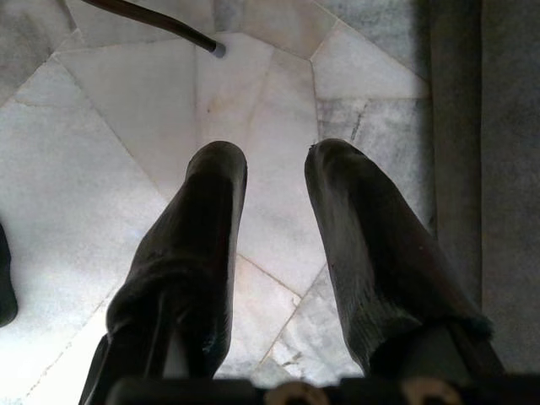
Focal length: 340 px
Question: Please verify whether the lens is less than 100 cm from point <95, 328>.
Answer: yes

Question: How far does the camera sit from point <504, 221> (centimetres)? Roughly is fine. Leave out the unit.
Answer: 50

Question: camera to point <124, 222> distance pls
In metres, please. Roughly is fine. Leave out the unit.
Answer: 0.63

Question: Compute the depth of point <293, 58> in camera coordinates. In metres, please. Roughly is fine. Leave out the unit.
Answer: 0.68

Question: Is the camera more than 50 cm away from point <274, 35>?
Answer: yes

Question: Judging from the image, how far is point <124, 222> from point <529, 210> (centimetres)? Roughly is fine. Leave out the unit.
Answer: 64

